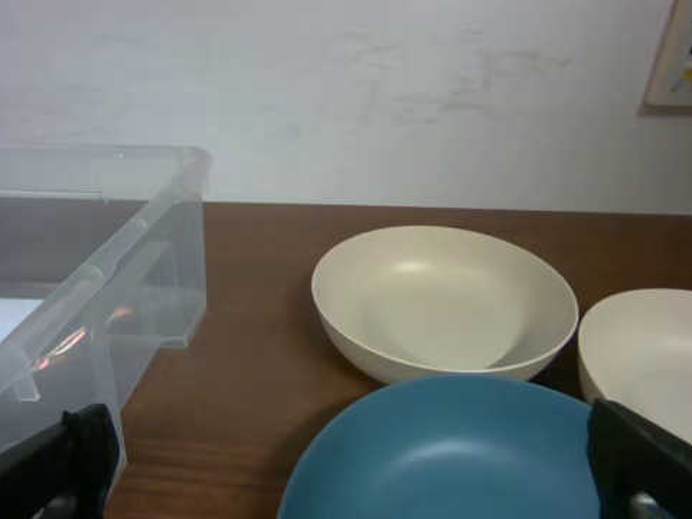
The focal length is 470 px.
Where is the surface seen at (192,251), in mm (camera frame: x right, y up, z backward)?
(-117, 6, -355)

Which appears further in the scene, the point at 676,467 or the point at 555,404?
the point at 555,404

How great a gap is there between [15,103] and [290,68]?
0.351 meters

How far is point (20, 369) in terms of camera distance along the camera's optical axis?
0.575 ft

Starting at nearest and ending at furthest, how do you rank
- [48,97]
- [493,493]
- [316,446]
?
1. [316,446]
2. [493,493]
3. [48,97]

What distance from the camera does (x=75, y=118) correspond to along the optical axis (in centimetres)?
58.1

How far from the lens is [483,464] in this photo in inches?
10.76

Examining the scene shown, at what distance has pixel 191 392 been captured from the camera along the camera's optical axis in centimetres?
32.4

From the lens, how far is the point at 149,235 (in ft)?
0.909

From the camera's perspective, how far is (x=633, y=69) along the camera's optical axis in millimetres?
535

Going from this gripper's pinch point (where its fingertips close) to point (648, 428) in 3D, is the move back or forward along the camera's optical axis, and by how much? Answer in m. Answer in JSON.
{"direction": "back", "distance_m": 0.018}

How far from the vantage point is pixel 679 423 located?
0.311 m

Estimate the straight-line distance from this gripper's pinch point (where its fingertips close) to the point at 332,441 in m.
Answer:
0.158

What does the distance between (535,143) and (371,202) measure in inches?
8.52

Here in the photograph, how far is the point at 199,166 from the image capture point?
34.6 cm

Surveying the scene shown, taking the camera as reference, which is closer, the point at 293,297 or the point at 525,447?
the point at 525,447

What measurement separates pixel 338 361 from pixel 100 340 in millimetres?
171

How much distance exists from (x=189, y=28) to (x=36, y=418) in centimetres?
46.9

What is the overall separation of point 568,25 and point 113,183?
1.638ft

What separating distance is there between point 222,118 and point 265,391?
1.233ft

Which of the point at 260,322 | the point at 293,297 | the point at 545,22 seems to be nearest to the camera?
the point at 260,322

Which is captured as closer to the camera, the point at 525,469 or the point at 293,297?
the point at 525,469

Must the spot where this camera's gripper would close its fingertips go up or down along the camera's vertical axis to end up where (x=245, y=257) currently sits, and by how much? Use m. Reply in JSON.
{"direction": "up", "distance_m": 0.037}

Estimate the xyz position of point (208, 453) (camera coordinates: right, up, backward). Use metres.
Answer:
(-0.084, -0.118, -0.283)

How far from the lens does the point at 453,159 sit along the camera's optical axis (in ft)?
1.937

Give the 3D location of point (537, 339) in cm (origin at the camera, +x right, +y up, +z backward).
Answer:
(14.3, -6.0, -35.2)

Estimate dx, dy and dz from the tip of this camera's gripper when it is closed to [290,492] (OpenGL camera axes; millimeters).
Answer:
(-24, -70, -115)
